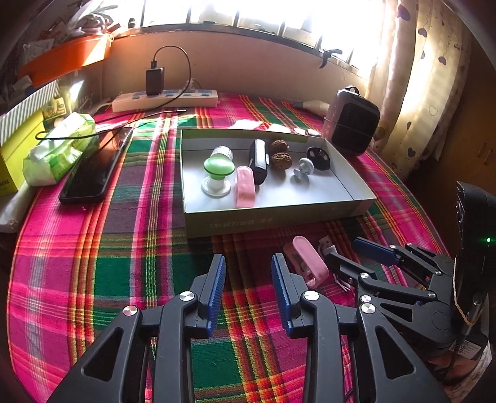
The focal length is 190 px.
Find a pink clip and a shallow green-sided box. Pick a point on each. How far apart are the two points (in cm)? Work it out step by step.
Pink clip: at (245, 186), depth ≈ 19.2 cm
Shallow green-sided box: at (356, 201), depth ≈ 20.4 cm
Offset across the image ≈ 13.5 cm
Depth offset = 20.4 - 19.2 = 1.2 cm
Straight-line distance = √(offset across the image² + depth offset²) = √(13.5² + 1.2²) = 13.6 cm
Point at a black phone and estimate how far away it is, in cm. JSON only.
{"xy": [93, 167], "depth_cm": 18.7}
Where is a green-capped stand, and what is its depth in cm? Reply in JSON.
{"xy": [218, 167], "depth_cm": 18.8}
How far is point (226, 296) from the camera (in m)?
0.141
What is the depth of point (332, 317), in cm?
6.2
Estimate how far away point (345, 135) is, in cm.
32.3
